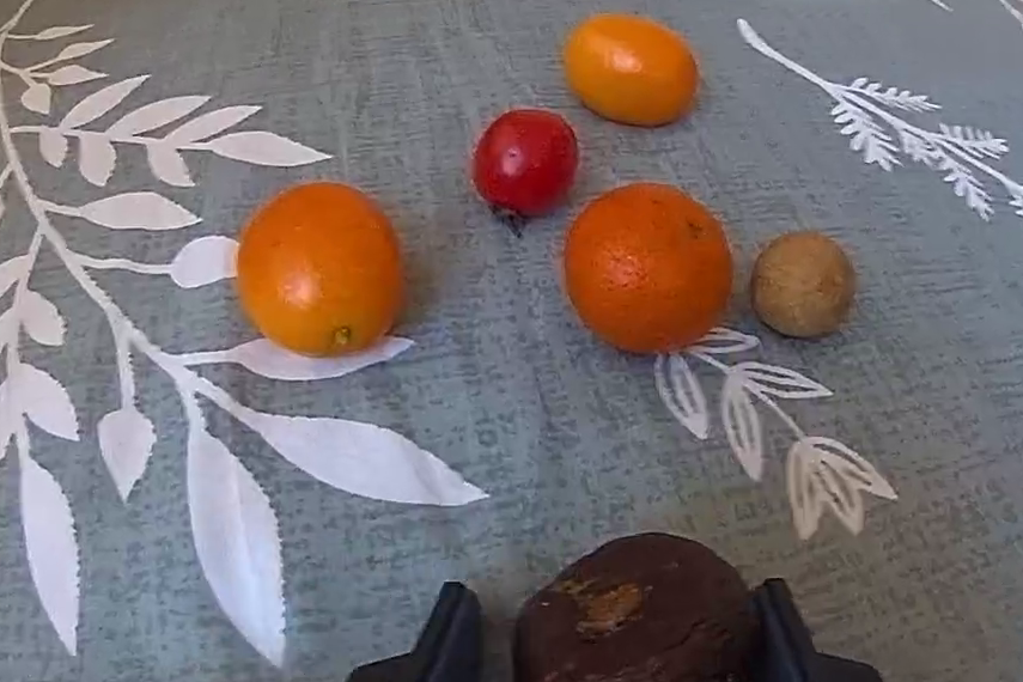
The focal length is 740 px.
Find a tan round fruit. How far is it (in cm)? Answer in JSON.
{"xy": [802, 284], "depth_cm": 16.8}
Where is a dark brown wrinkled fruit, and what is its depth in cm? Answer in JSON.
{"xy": [632, 645], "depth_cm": 10.4}
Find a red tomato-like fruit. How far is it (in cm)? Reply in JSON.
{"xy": [527, 162], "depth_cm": 17.8}
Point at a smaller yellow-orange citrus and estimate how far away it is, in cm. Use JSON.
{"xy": [632, 67], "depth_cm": 21.2}
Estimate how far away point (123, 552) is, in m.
0.12
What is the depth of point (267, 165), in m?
0.19
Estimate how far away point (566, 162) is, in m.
0.18
